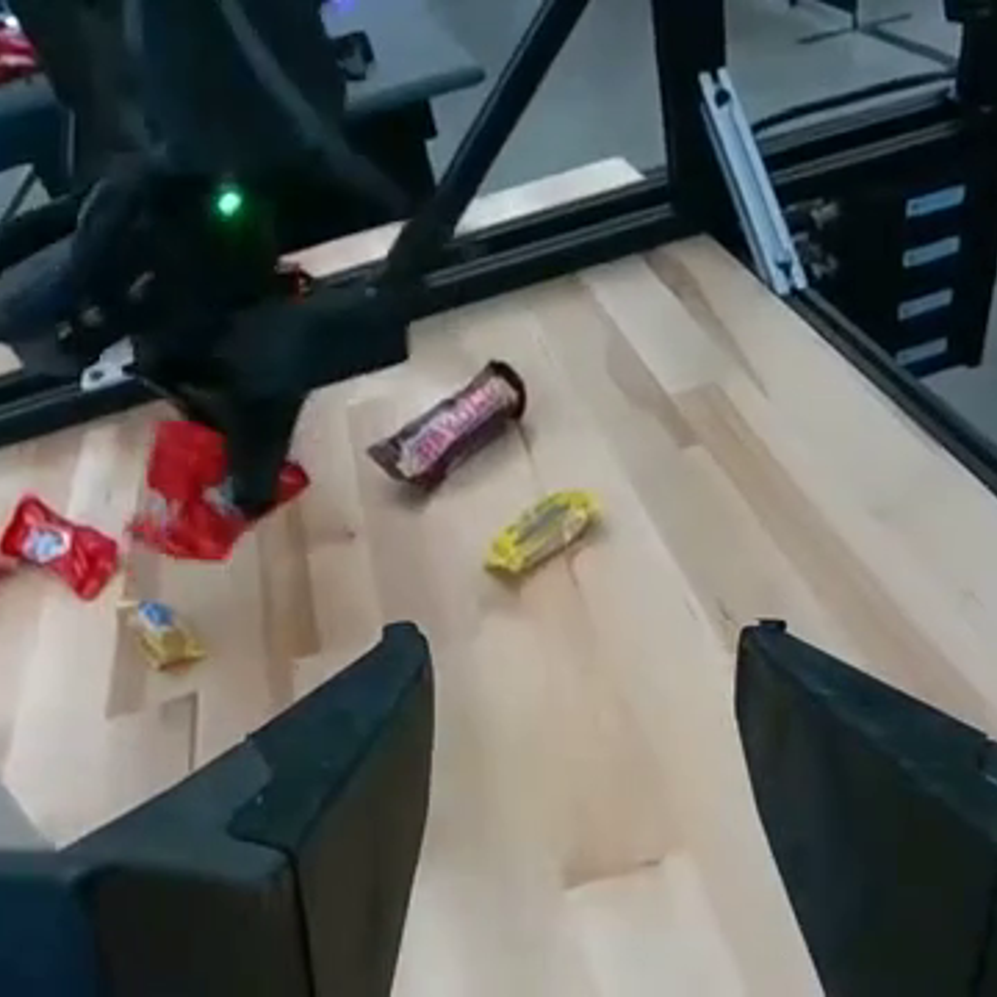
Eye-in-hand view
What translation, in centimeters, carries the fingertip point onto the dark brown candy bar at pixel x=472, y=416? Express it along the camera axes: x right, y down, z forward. -2.8, -6.7, 37.4
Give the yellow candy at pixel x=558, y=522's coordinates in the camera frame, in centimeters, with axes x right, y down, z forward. 2.4, 0.7, 41.9
